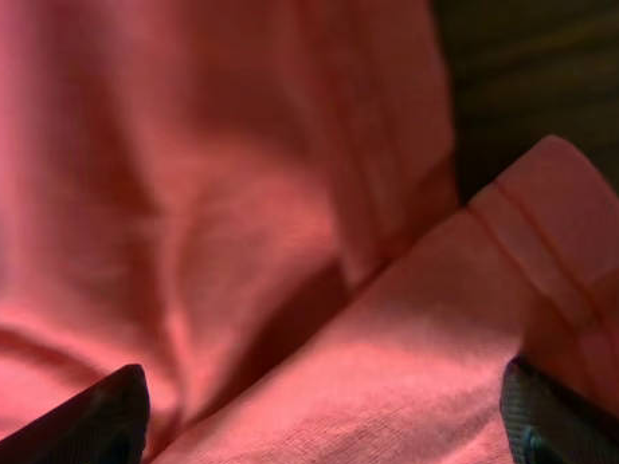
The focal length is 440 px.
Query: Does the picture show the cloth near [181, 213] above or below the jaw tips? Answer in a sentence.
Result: In the picture, the cloth near [181, 213] is above the jaw tips.
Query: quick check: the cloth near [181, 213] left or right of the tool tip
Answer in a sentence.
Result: The cloth near [181, 213] lies to the gripper's left.
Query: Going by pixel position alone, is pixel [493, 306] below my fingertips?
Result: No.
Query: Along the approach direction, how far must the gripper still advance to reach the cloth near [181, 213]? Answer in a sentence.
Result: The gripper's remaining advance to be level with the cloth near [181, 213] is 0.025 metres.
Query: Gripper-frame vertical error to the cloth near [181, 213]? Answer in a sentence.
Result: The up/down move of the end effector in its own frame that lines it up with the cloth near [181, 213] is 0.034 metres up.
